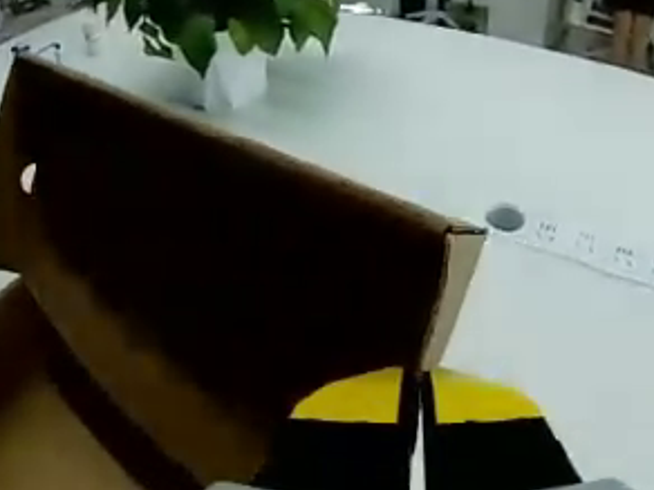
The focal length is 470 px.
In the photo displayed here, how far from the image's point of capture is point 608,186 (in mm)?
479

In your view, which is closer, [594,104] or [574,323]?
[574,323]

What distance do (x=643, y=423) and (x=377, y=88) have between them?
0.603 meters

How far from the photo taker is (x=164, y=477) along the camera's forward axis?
269mm

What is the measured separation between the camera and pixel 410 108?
2.138ft

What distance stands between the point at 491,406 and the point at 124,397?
0.206m

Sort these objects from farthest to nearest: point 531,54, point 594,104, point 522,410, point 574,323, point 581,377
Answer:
1. point 531,54
2. point 594,104
3. point 574,323
4. point 581,377
5. point 522,410

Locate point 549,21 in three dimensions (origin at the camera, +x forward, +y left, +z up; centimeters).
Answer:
(255.9, -142.6, 144.1)

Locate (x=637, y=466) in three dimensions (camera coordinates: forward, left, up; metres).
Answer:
(0.247, -0.198, -0.165)

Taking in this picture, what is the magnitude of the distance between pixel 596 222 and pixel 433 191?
0.597 feet

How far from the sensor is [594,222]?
1.430 ft

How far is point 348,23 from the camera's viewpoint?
0.995 metres

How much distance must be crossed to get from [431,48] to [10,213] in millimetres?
797

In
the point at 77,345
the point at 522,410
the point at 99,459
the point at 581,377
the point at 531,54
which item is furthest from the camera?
the point at 531,54

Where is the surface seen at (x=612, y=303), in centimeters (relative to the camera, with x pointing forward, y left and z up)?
(35.8, -24.5, -6.0)

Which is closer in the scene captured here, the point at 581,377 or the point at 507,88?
the point at 581,377

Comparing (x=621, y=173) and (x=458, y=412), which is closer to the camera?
(x=458, y=412)

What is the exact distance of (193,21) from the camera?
504 millimetres

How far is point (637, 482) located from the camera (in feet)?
0.783

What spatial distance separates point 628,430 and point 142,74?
36.28 inches

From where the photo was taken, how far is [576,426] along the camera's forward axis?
0.928 ft

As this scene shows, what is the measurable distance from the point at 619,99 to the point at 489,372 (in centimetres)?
59.1

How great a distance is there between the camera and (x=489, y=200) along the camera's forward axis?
0.481 metres
